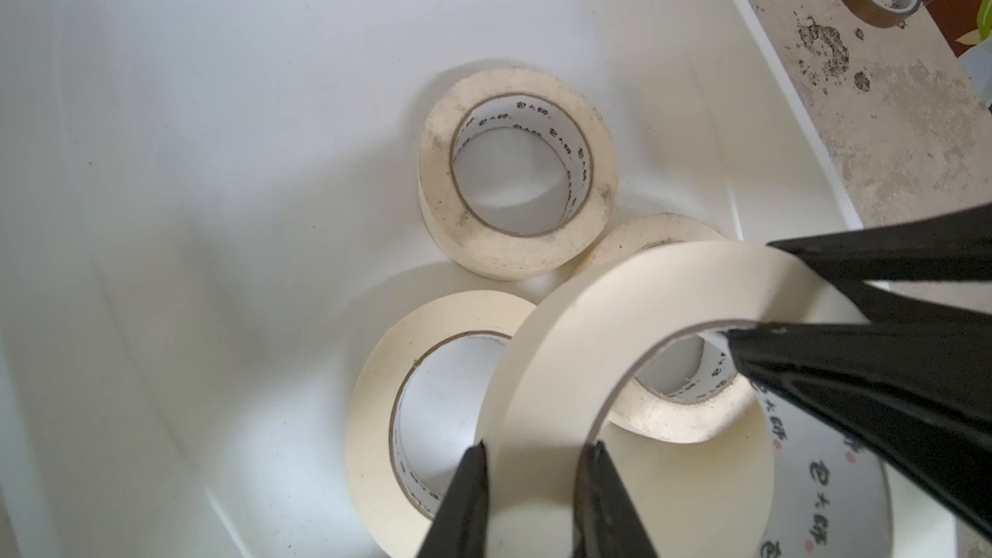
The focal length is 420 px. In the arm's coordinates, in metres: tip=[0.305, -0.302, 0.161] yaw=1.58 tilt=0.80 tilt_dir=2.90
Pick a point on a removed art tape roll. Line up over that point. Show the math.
Removed art tape roll: at (516, 96)
Going straight down, the gripper lands at: (539, 472)
Offset right in the image ≈ 0.013 m, after correcting for the viewing angle (in raw pixels, the point is left of the landing spot)
Offset up in the image ≈ 0.163 m
Image right, in the arm's axes = (cos(yaw), sin(yaw)) = (cos(1.58), sin(1.58)) = (-0.009, 1.000)
Image up, in the arm's axes = (-sin(yaw), cos(yaw)) = (-1.000, -0.009)
Move = offset right × image right + offset up × image up = 0.013 × (-0.009, 1.000) + 0.163 × (-1.000, -0.009) = (-0.163, 0.012) m
Target = tip + move = (0.305, -0.302) + (-0.163, 0.012) = (0.142, -0.290) m
Distance to move = √((-0.163)² + 0.012²) = 0.163 m
Lined up before the move (within 0.02 m)? 0.163 ≥ 0.02, so no
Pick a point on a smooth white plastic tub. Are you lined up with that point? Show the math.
Smooth white plastic tub: at (210, 33)
Going straight down, the gripper lands at: (539, 472)
Offset right in the image ≈ -0.159 m
Offset up in the image ≈ 0.196 m
Image right, in the arm's axes = (cos(yaw), sin(yaw)) = (cos(1.58), sin(1.58)) = (-0.009, 1.000)
Image up, in the arm's axes = (-sin(yaw), cos(yaw)) = (-1.000, -0.009)
Move = offset right × image right + offset up × image up = -0.159 × (-0.009, 1.000) + 0.196 × (-1.000, -0.009) = (-0.195, -0.161) m
Target = tip + move = (0.305, -0.302) + (-0.195, -0.161) = (0.110, -0.463) m
Distance to move = √((-0.195)² + (-0.161)²) = 0.253 m
Lined up (within 0.02 m)? 0.253 ≥ 0.02, so no
